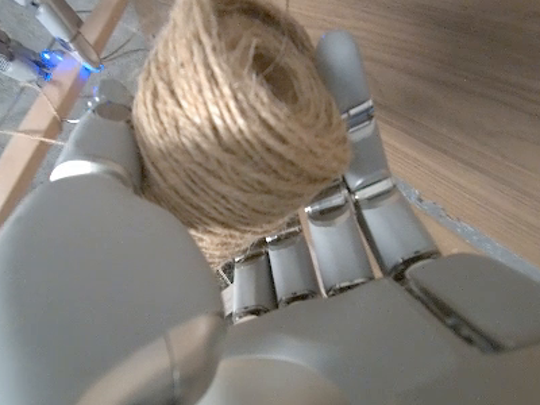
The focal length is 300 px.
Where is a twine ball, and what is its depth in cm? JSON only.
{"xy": [239, 127], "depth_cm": 7.6}
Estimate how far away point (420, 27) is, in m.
0.216
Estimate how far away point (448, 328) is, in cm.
6.0
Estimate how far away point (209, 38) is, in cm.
7.6
